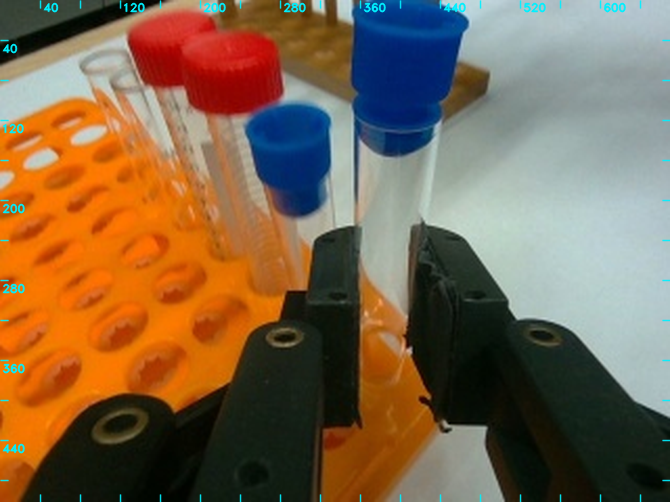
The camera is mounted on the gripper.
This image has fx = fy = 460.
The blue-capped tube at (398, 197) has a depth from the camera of 7.1 cm.
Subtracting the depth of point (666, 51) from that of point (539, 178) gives -7.8 cm.
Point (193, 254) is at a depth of 15.7 cm.
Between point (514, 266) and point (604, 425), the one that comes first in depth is point (604, 425).
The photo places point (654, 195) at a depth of 22.5 cm.
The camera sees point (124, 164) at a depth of 19.8 cm.
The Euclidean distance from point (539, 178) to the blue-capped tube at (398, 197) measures 19.9 cm.
